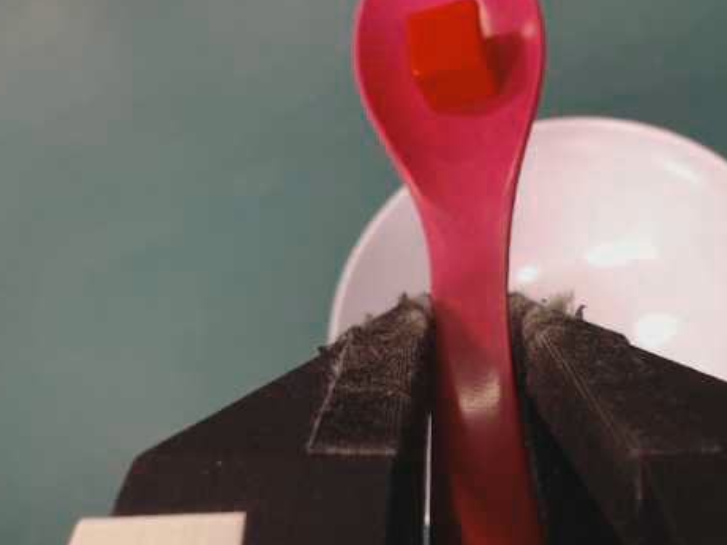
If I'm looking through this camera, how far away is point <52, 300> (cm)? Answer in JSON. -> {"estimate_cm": 46}
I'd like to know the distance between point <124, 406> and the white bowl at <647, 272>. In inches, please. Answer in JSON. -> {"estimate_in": 9}
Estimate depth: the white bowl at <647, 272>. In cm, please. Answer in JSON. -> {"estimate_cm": 36}
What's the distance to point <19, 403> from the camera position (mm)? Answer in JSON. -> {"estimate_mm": 444}
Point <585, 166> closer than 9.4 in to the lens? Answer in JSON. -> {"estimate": false}
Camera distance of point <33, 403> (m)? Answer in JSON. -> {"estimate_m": 0.44}
